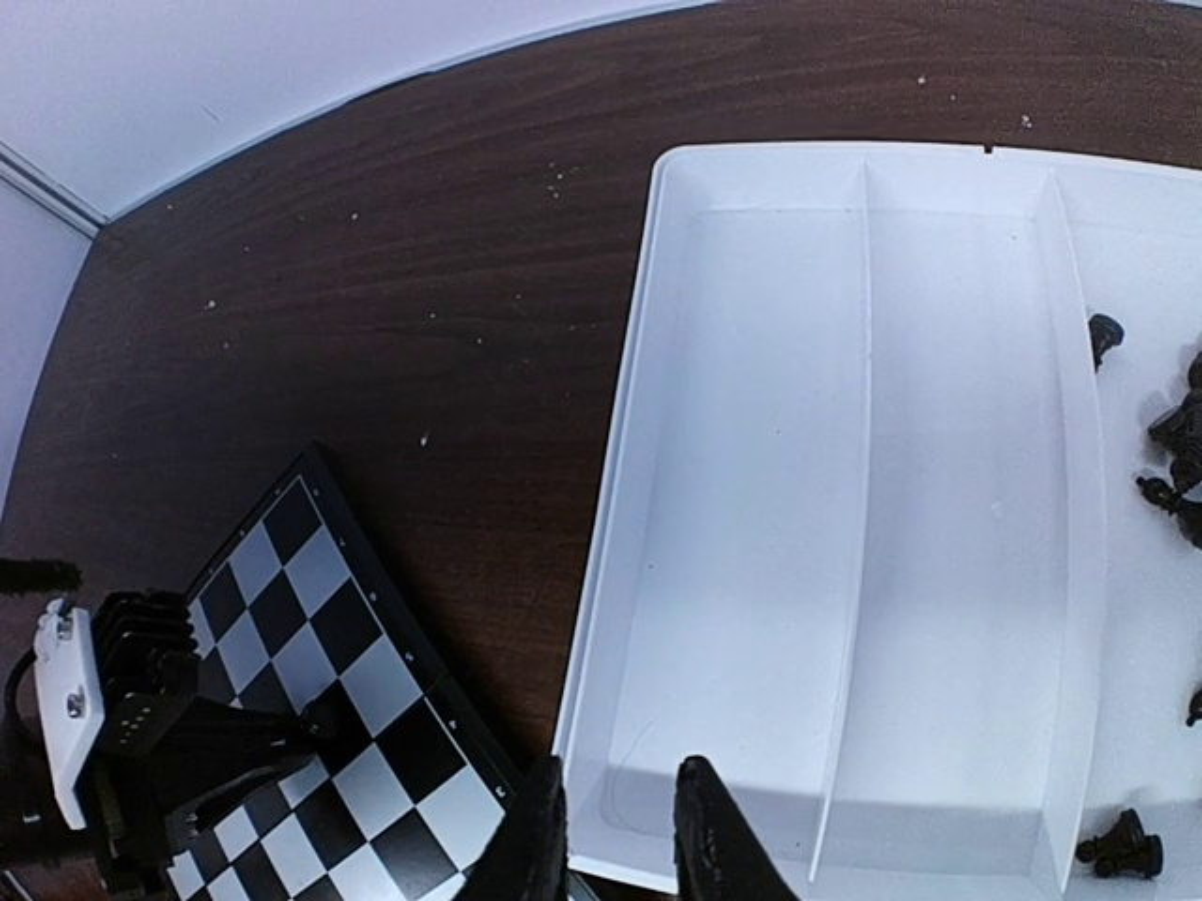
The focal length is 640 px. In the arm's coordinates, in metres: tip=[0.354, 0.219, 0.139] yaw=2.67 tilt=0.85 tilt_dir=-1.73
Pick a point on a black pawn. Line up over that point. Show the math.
Black pawn: pixel (1103, 329)
Going straight down, the gripper lands at: (739, 730)
Gap right in the image ~ 0.156 m
Gap up in the image ~ 0.125 m
Image right, in the arm's axes = (cos(yaw), sin(yaw)) = (cos(2.67), sin(2.67)) = (-0.891, 0.454)
Image up, in the arm's axes = (-sin(yaw), cos(yaw)) = (-0.454, -0.891)
Move = gap right * image right + gap up * image up = 0.156 * (-0.891, 0.454) + 0.125 * (-0.454, -0.891) = (-0.196, -0.041) m
Goal = tip + move = (0.354, 0.219) + (-0.196, -0.041) = (0.158, 0.178) m
Distance to move = sqrt((-0.196)**2 + (-0.041)**2) = 0.200 m
Lined up already (within 0.02 m)? 0.200 >= 0.02, so no
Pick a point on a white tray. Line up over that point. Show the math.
White tray: pixel (846, 586)
Going straight down, the gripper lands at: (739, 730)
Gap right in the image ~ 0.039 m
Gap up in the image ~ 0.047 m
Image right, in the arm's axes = (cos(yaw), sin(yaw)) = (cos(2.67), sin(2.67)) = (-0.891, 0.454)
Image up, in the arm's axes = (-sin(yaw), cos(yaw)) = (-0.454, -0.891)
Move = gap right * image right + gap up * image up = 0.039 * (-0.891, 0.454) + 0.047 * (-0.454, -0.891) = (-0.056, -0.024) m
Goal = tip + move = (0.354, 0.219) + (-0.056, -0.024) = (0.298, 0.195) m
Distance to move = sqrt((-0.056)**2 + (-0.024)**2) = 0.061 m
Lined up already (within 0.02 m)? 0.061 >= 0.02, so no
